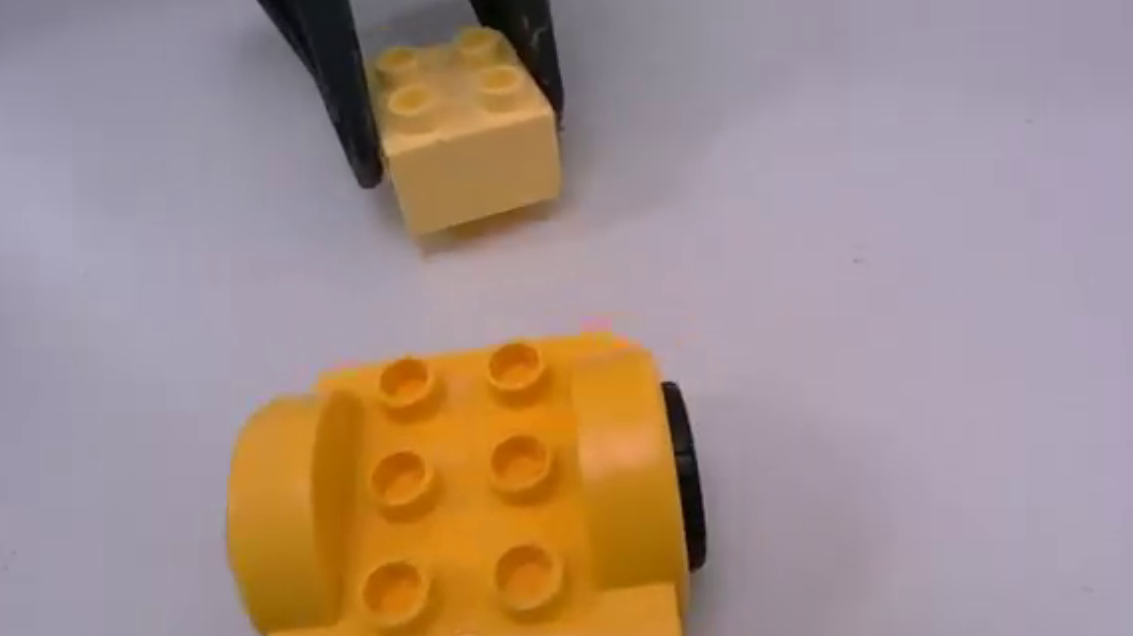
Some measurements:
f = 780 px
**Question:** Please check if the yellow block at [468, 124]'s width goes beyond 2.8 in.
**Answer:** No.

